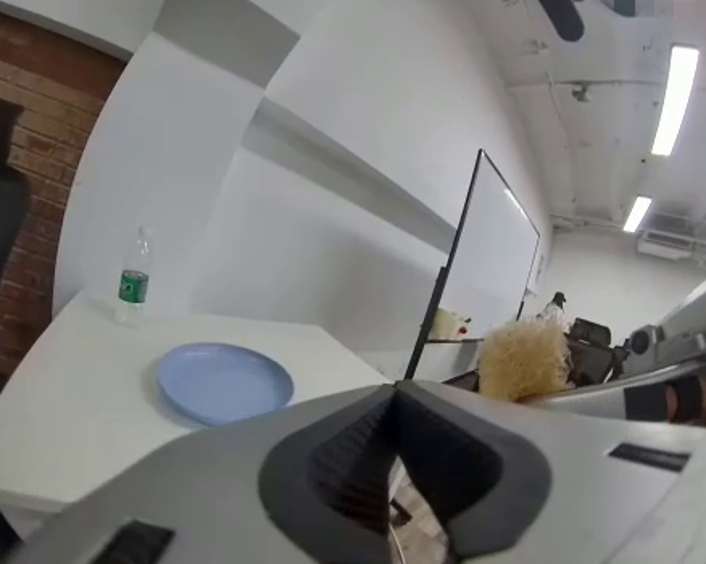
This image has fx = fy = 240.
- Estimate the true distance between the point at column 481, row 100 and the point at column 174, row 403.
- 2.26 metres
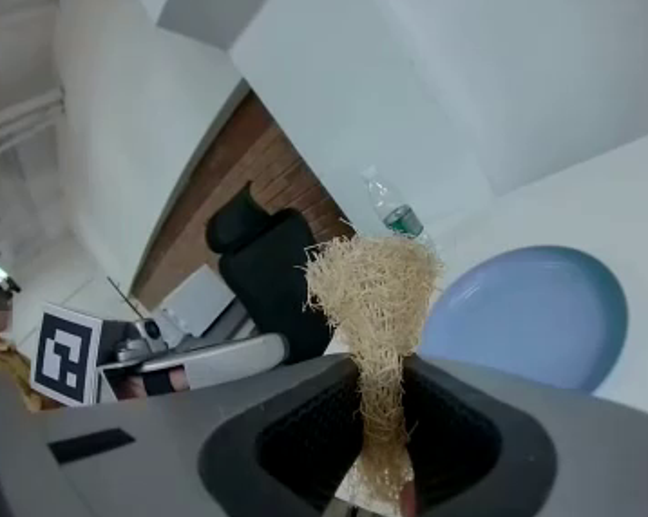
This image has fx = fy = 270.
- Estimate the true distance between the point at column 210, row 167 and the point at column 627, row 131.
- 1.59 metres
